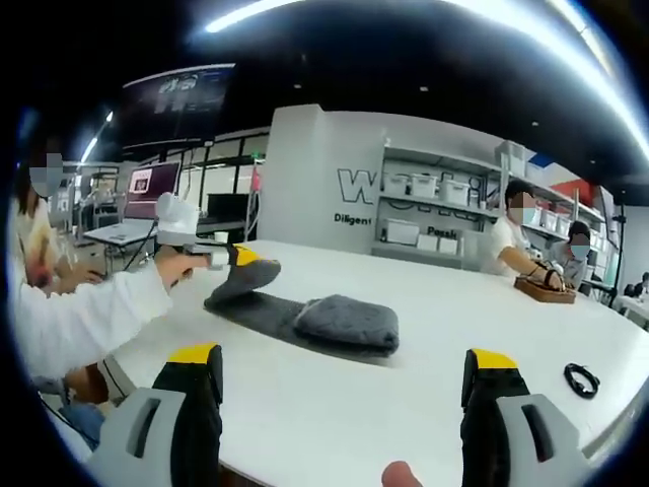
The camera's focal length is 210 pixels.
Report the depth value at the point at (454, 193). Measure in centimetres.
around 199.6 cm
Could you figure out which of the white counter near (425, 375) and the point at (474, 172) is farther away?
the point at (474, 172)
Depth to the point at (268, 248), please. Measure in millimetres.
around 1138 mm
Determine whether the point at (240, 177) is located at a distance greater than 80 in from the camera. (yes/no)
yes
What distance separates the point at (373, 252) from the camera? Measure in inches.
around 104.9 in
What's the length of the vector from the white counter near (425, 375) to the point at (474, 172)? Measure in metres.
around 2.984 m
